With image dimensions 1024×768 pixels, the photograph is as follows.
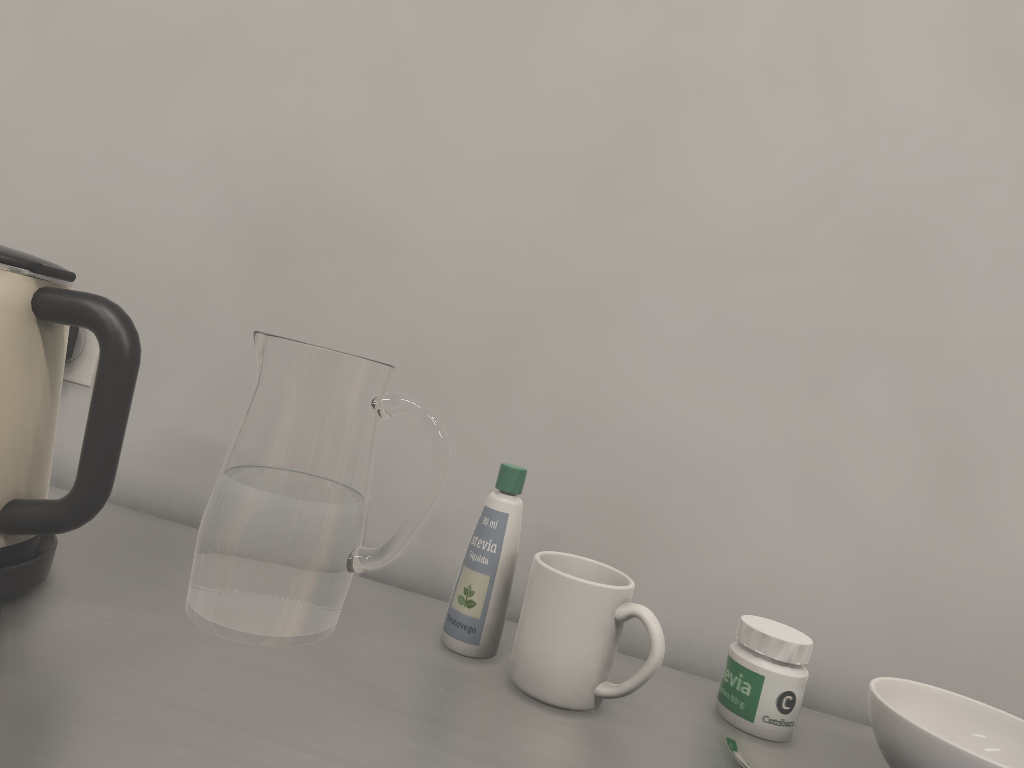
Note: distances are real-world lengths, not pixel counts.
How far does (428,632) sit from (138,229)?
20.10 inches

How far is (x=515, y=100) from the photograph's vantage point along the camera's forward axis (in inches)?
26.99

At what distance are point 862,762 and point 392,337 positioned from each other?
0.544 metres

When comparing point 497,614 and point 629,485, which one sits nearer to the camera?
point 497,614

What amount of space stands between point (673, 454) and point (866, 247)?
0.265 m

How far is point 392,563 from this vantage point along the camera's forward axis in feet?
2.231

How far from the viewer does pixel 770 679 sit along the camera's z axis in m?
0.534

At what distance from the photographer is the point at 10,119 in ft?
2.432

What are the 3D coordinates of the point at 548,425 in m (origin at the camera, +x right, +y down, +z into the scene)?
(0.036, 0.040, 0.670)

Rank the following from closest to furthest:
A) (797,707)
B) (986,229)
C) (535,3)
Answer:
(797,707) < (986,229) < (535,3)

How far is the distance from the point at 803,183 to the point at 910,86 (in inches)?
5.22

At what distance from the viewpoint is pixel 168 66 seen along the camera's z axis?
2.378 ft

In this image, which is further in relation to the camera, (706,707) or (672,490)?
(672,490)

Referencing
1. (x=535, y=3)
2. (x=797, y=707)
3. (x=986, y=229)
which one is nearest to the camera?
(x=797, y=707)

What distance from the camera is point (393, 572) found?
0.679m

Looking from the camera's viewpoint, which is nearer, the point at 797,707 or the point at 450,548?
the point at 797,707

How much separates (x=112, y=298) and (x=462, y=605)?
0.494m

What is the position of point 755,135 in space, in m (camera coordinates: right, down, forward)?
(0.233, -0.238, 0.660)

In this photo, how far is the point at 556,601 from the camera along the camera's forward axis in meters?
0.497

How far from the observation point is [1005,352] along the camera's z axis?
630mm

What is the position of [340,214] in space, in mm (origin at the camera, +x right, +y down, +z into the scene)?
(-174, -172, 699)

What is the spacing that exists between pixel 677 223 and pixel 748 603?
0.366 m

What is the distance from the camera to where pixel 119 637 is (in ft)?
1.438
